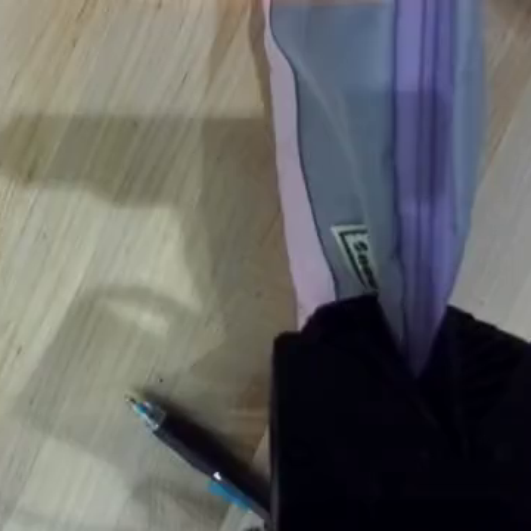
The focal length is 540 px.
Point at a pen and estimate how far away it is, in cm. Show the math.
Pixel: (186, 440)
Endpoints: (192, 465), (215, 438)
Apparent span = sqrt((215 - 192)^2 + (465 - 438)^2) = 35 px
Physical span ≈ 1.6 cm
Depth = focal length * physical span / apparent span = 540 * 1.6 / 35 = 24.7 cm
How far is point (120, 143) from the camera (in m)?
0.23
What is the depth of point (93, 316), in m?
0.24
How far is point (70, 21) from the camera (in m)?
0.22
